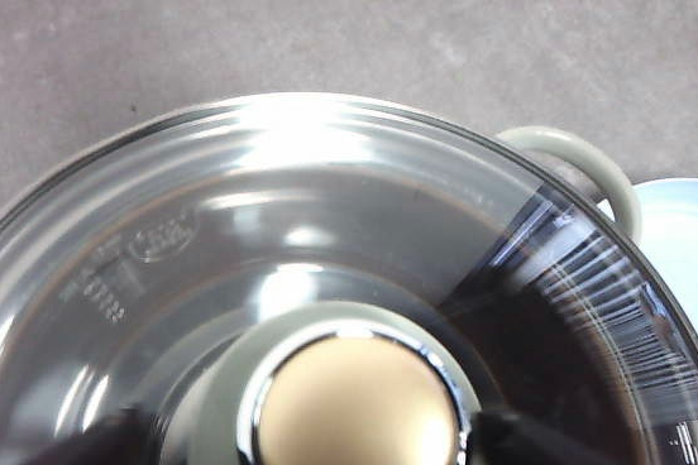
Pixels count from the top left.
Measured left/right from the fingertips, the lid at [229, 215] sits 0.030 meters left.
Relative to where the jaws point in the wrist view, the lid at [229, 215] is 0.029 meters up.
The forward distance from the fingertips along the tool axis to the lid at [229, 215] is 0.093 meters.
